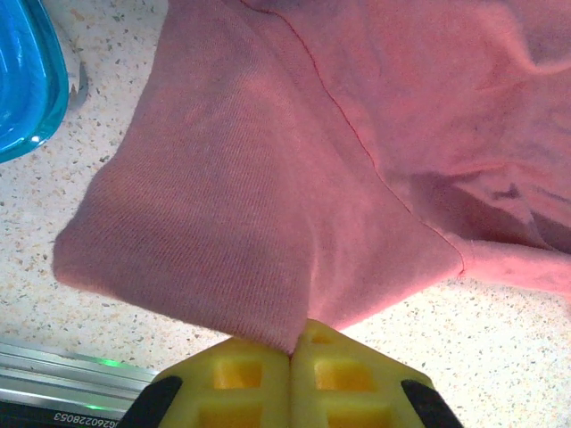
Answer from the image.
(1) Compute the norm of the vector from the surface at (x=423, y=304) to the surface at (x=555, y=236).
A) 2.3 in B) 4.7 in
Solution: B)
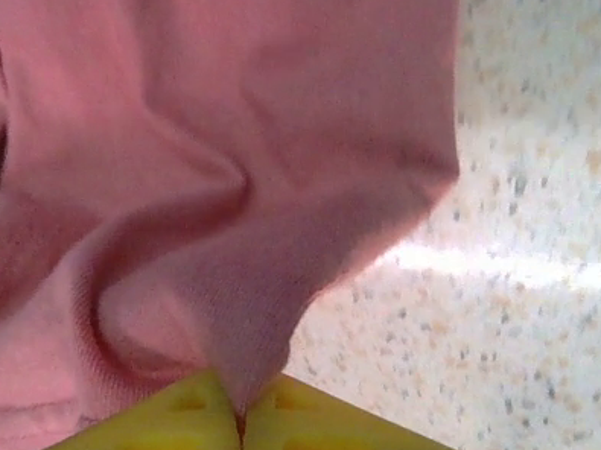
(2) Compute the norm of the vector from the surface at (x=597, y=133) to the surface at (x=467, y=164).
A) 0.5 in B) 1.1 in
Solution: B)
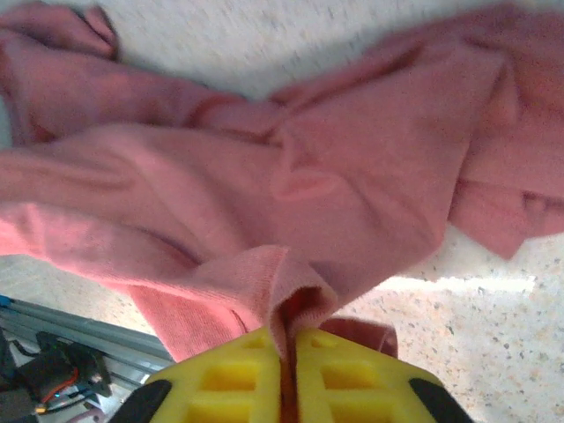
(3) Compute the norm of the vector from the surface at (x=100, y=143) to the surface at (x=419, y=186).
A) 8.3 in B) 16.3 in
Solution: A)
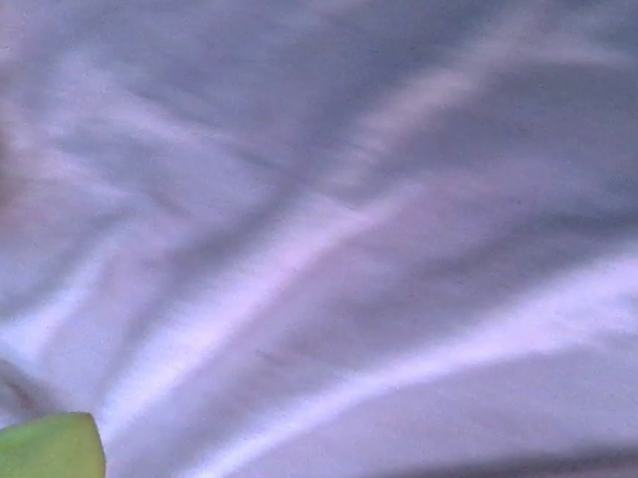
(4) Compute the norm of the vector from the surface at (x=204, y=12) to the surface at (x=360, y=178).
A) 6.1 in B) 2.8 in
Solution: B)
